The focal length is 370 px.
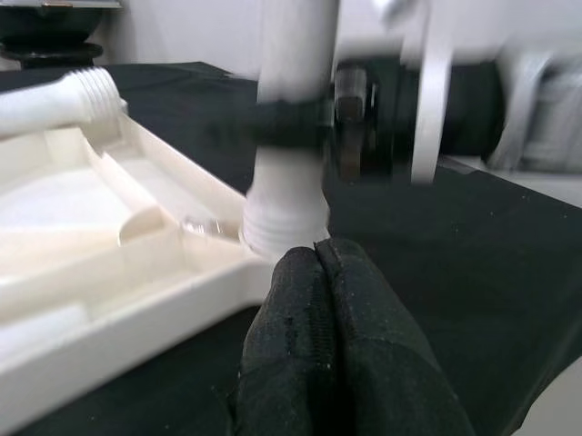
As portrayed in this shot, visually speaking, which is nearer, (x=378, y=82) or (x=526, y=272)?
(x=378, y=82)

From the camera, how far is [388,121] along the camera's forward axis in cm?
15.6

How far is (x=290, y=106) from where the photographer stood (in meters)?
0.148

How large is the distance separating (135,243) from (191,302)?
4.6 cm

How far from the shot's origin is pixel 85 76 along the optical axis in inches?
12.80

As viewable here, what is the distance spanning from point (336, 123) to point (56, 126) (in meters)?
0.275

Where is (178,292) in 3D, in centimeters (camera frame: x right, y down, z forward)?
(-5.1, 3.0, 15.9)

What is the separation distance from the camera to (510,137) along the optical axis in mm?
152

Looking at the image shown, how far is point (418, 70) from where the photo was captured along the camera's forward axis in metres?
0.152

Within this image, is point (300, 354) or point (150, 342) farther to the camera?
point (150, 342)

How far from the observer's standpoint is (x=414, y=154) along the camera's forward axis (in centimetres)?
16.1

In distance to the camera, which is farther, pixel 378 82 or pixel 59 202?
pixel 59 202

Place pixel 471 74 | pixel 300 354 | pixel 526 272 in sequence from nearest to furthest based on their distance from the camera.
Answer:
pixel 300 354 < pixel 471 74 < pixel 526 272

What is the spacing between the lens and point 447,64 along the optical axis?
0.486ft

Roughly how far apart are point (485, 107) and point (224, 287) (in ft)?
0.458

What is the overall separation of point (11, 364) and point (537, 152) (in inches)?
8.28

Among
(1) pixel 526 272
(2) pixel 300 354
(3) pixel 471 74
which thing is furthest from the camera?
(1) pixel 526 272

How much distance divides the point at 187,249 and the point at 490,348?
6.97 inches

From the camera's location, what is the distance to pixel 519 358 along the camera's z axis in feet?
0.664

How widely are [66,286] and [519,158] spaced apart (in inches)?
8.32

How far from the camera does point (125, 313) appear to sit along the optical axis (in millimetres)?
143

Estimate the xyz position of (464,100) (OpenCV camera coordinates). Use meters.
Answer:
(0.069, -0.050, 0.150)

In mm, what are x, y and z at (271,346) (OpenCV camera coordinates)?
(-4, 20, 60)
